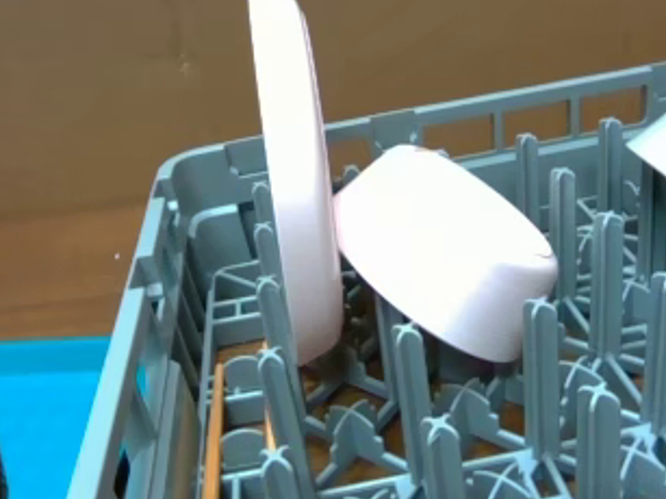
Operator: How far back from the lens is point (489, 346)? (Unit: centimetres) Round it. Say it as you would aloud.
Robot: Thirty-one centimetres.
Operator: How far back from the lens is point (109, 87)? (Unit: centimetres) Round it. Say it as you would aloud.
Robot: Fifty-nine centimetres.
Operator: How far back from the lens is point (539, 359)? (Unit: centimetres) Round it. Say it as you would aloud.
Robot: Twenty-eight centimetres.
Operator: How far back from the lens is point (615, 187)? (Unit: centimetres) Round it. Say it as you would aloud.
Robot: Forty-five centimetres.
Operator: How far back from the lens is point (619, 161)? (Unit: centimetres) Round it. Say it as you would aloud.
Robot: Forty-five centimetres.
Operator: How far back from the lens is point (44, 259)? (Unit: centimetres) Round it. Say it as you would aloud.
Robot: Fifty-eight centimetres.
